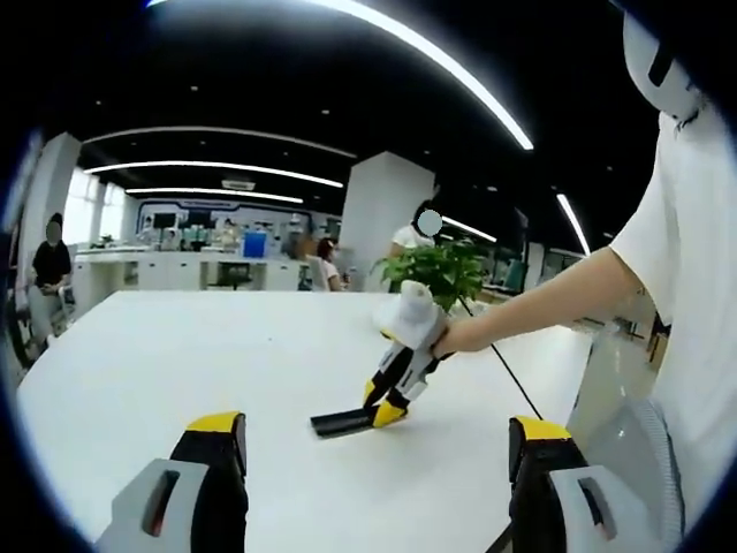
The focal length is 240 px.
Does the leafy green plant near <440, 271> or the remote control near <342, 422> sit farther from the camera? leafy green plant
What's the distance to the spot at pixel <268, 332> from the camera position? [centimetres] 59.9
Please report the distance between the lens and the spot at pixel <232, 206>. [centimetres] 376.1
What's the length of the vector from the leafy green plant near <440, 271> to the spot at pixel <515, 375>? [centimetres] 37.3
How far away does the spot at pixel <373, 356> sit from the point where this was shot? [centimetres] 56.5
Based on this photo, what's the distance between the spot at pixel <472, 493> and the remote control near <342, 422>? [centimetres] 20.1
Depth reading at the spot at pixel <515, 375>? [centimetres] 53.3
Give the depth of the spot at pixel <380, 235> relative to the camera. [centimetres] 288.5
